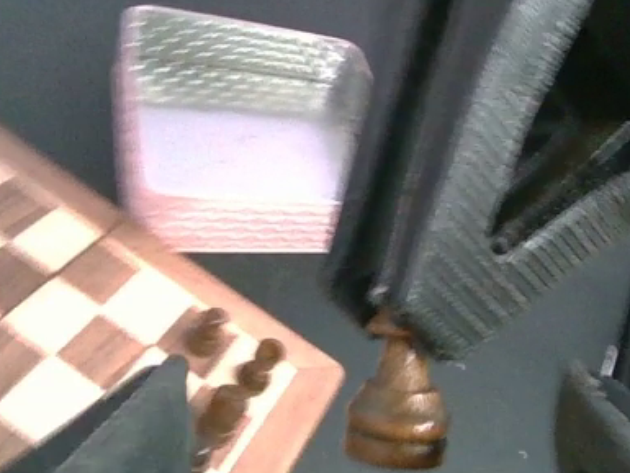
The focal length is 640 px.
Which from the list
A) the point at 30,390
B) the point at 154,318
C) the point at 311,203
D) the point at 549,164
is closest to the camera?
the point at 549,164

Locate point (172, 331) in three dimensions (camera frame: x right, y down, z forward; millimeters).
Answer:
(-68, 45, 322)

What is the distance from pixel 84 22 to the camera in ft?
1.572

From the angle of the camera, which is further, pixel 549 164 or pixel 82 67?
pixel 82 67

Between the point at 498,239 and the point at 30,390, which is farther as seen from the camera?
the point at 30,390

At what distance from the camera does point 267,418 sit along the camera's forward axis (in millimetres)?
312

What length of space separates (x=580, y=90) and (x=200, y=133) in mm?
356

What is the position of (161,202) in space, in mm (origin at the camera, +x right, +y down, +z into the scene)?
(-80, -19, 345)

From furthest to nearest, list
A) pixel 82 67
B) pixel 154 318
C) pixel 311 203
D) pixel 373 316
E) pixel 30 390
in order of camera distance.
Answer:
pixel 82 67 > pixel 311 203 > pixel 154 318 > pixel 30 390 > pixel 373 316

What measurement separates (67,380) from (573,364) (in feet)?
1.041

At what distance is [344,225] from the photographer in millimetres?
98

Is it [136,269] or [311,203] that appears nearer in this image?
[136,269]

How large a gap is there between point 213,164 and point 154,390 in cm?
35.9

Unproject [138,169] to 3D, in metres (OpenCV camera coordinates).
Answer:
(-0.096, -0.037, 0.357)

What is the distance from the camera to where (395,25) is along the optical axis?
105 mm

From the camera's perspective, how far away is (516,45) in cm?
8.3

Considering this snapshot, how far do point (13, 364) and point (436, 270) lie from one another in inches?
9.95

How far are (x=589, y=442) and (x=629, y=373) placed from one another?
408mm

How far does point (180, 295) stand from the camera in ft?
1.100

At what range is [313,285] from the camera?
0.399 meters

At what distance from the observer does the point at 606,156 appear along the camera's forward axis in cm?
11.3

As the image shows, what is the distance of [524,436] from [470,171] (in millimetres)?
342

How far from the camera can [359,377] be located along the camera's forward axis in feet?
1.211
